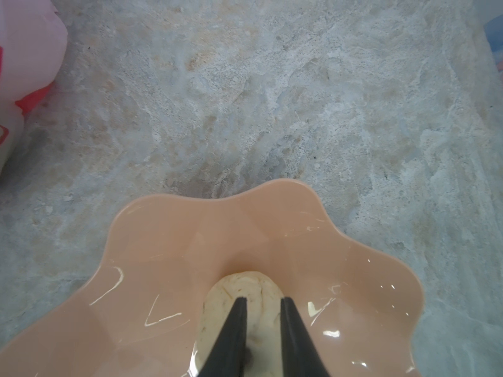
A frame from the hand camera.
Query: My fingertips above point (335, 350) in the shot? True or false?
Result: True.
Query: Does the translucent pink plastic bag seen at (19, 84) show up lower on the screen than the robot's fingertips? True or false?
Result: False.
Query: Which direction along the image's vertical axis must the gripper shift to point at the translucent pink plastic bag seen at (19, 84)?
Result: Up.
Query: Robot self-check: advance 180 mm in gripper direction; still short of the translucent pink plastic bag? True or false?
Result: False.
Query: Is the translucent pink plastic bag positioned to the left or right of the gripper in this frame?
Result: Left.
